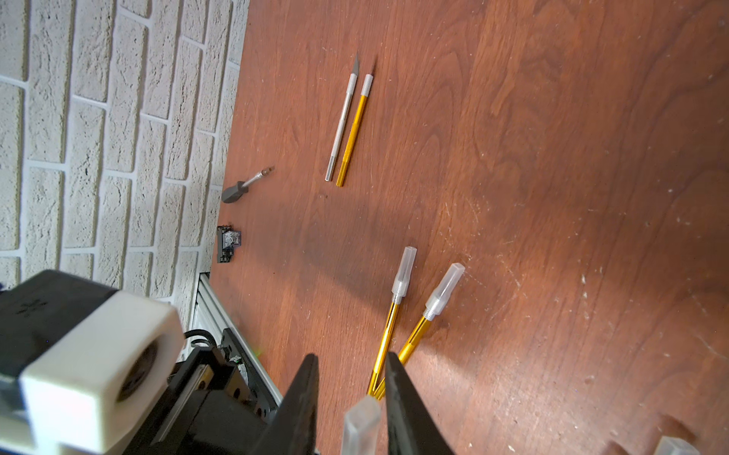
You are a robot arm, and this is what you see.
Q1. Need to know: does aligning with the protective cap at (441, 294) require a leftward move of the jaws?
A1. no

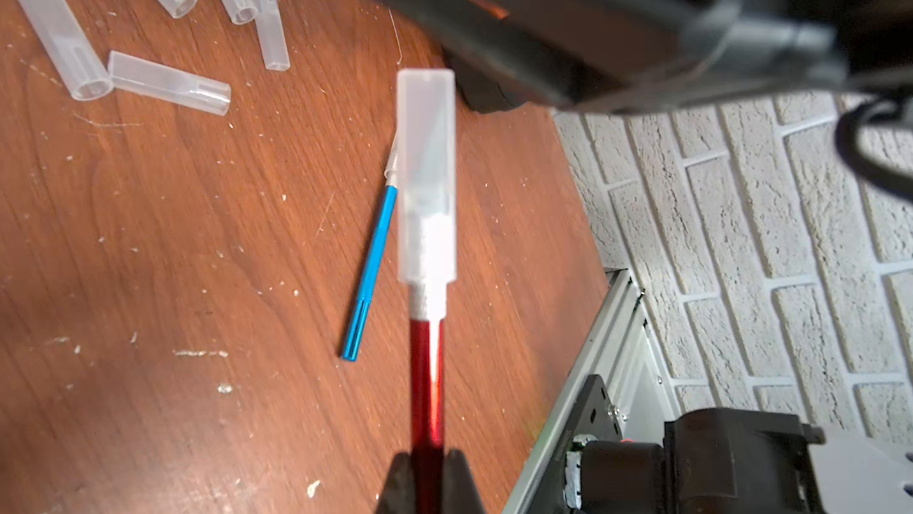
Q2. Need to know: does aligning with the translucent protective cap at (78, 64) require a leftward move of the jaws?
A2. yes

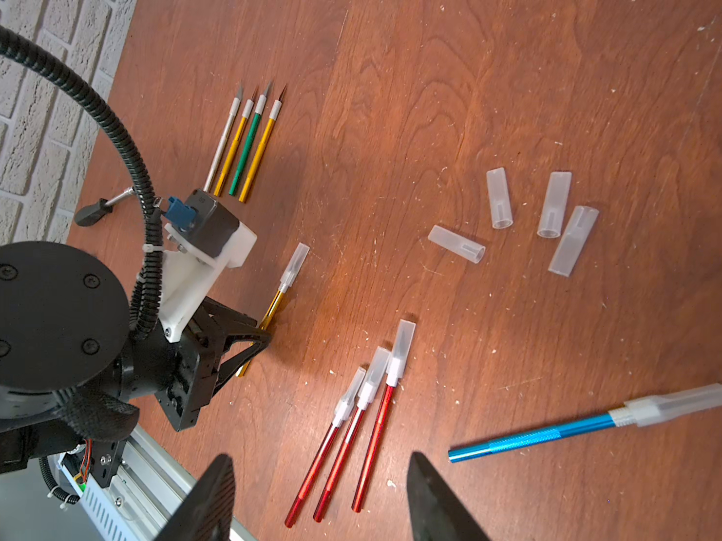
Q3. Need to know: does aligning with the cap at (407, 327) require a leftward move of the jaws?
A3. no

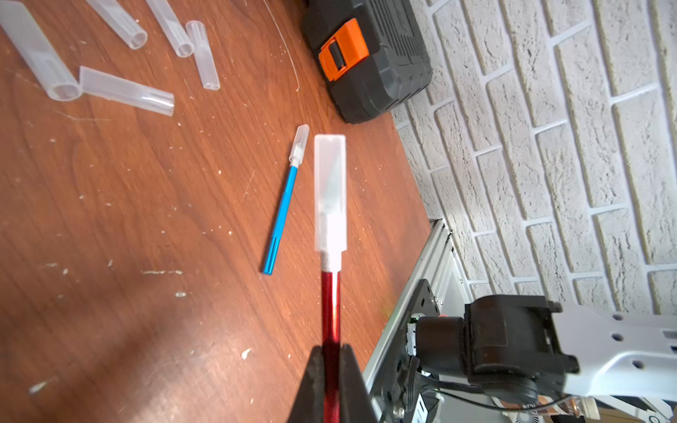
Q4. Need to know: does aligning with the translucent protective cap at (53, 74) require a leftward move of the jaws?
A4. yes

